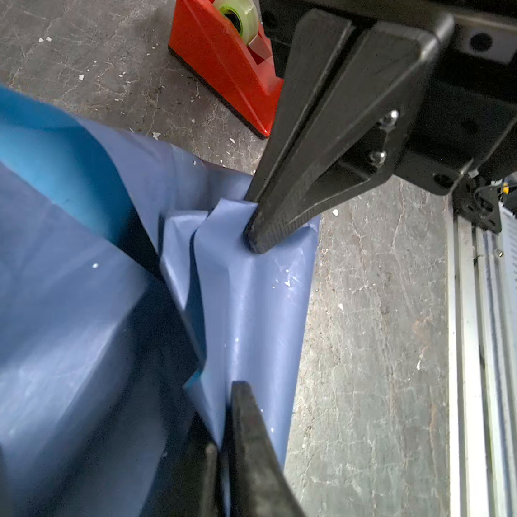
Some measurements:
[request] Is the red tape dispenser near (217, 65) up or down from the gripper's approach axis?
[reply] up
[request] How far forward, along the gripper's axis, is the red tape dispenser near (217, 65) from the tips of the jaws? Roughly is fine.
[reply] 0.30 m
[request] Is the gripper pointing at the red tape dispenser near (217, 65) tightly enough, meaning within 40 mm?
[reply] no
